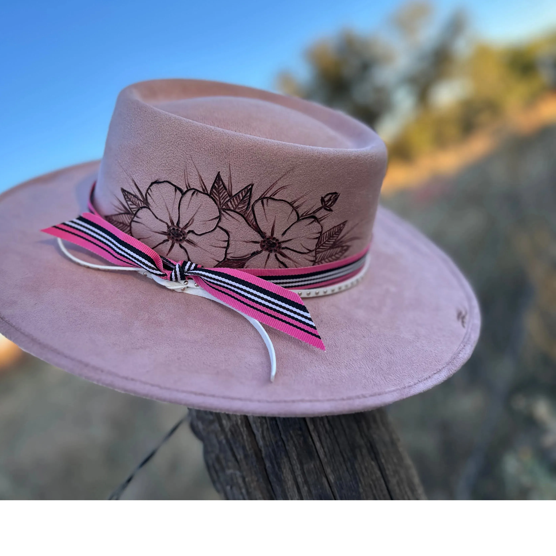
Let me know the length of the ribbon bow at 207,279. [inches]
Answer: close to 7.5in
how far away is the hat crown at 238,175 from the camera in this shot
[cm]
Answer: 40.9cm, roughly.
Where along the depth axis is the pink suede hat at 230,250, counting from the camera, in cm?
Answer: Maybe 43.0cm.
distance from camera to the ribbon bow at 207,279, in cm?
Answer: Roughly 42.2cm.
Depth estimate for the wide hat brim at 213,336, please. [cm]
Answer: Roughly 41.0cm from the viewpoint.
